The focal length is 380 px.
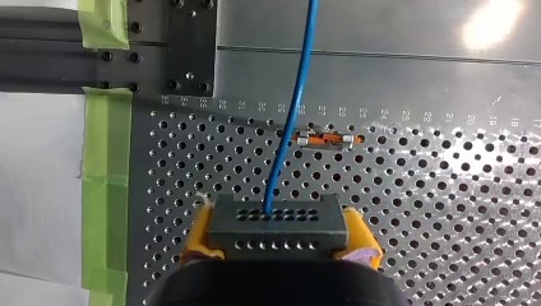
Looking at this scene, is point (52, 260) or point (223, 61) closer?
point (223, 61)

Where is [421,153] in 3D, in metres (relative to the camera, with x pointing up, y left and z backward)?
(0.010, -0.145, -0.373)

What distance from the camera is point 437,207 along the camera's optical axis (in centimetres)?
37.8

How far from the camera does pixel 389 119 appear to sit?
0.373 meters

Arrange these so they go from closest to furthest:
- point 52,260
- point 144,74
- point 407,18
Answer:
1. point 407,18
2. point 144,74
3. point 52,260

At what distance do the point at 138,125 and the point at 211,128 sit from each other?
76 mm

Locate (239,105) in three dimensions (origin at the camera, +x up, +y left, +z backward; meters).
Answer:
(0.059, 0.033, -0.386)

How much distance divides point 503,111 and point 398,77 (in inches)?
4.01

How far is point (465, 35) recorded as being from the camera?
35.9 centimetres

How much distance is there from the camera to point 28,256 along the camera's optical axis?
0.423 metres

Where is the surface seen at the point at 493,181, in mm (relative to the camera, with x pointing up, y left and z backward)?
(-17, -211, -369)

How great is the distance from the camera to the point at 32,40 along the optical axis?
409 millimetres

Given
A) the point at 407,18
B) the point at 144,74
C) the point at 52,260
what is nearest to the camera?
the point at 407,18

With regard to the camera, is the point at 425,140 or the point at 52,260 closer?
the point at 425,140

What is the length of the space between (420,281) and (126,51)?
37.5cm

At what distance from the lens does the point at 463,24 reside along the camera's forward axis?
35.9 cm

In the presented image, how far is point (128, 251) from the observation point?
411 millimetres

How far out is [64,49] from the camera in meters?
0.406

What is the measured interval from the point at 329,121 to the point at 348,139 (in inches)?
6.43

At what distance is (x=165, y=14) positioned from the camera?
383mm

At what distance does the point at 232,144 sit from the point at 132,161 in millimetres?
108

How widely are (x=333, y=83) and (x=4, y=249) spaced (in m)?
0.400
